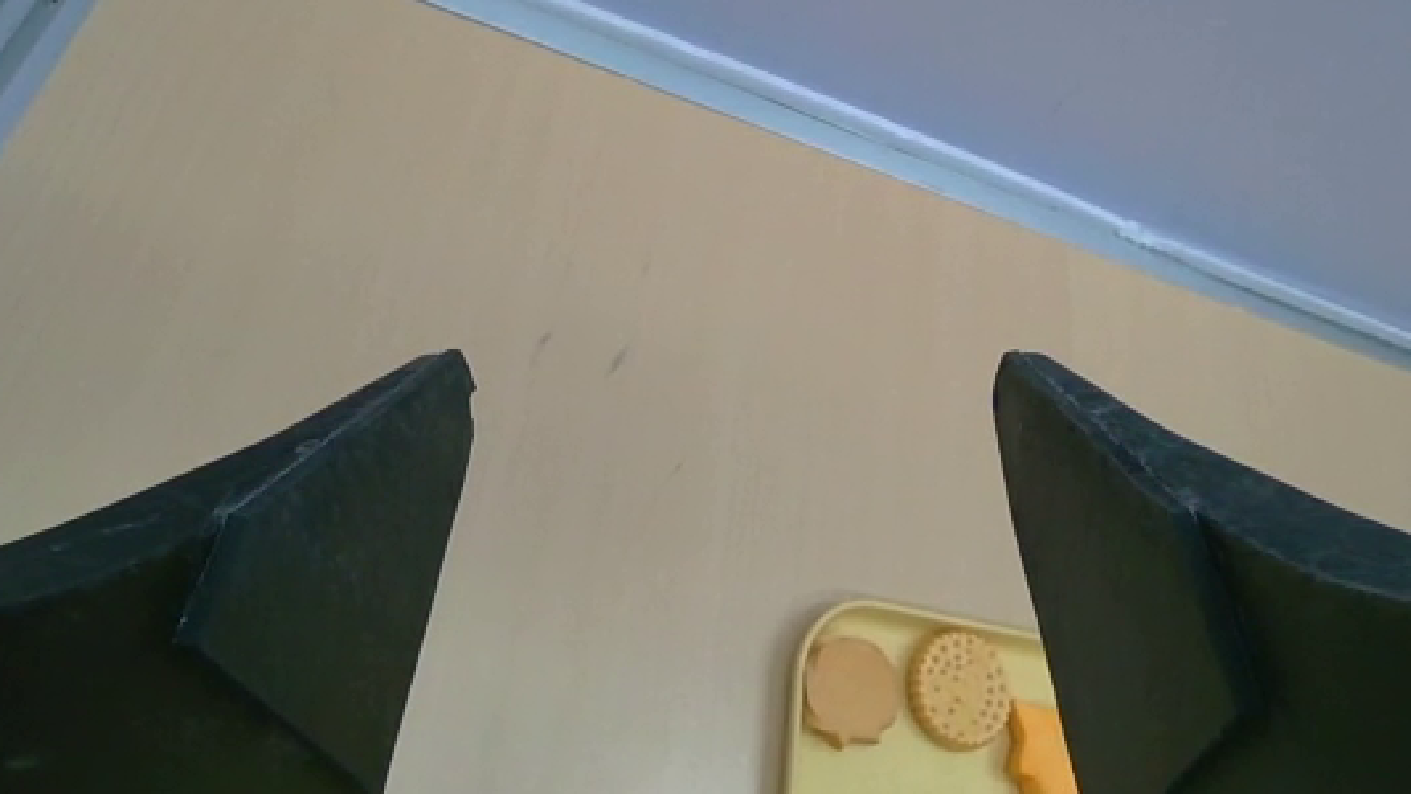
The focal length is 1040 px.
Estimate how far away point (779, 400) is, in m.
0.486
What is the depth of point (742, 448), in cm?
46.7
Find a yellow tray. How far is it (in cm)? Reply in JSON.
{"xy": [837, 792], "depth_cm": 40.9}
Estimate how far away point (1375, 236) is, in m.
0.653
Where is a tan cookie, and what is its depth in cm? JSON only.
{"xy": [956, 678], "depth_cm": 44.2}
